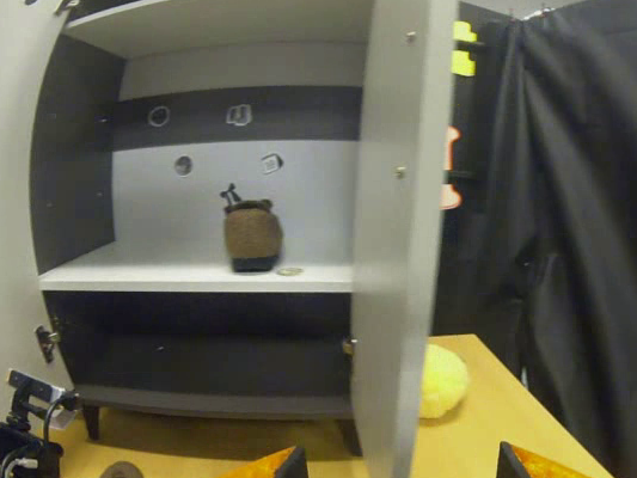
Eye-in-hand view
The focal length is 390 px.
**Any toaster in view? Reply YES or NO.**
NO

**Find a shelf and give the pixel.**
178,275

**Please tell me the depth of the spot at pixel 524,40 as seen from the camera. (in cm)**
112.4

